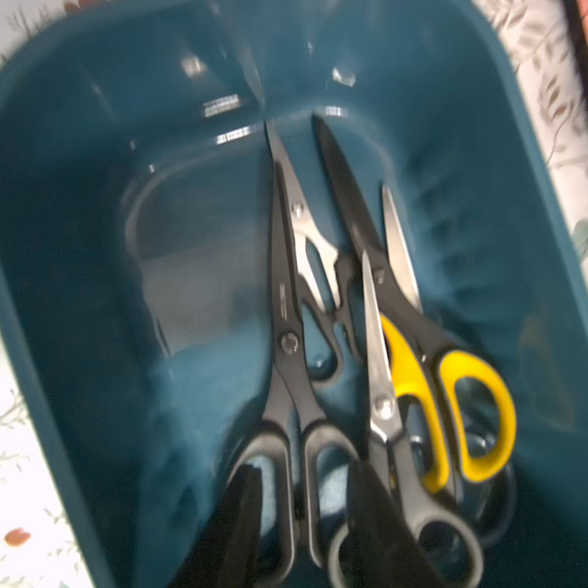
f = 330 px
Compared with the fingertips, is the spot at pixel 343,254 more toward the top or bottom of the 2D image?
The spot at pixel 343,254 is nearer the top of the 2D image than the fingertips.
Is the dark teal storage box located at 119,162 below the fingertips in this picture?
No.
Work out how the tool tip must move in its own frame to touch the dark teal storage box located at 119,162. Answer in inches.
Move 3.0in to the left, 2.8in up and 3.3in forward.
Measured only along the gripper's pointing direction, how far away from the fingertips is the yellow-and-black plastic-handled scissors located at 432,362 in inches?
1.9in or so.
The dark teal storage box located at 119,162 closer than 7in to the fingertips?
Yes.
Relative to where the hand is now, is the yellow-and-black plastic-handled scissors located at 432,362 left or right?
Going by the photo, right.
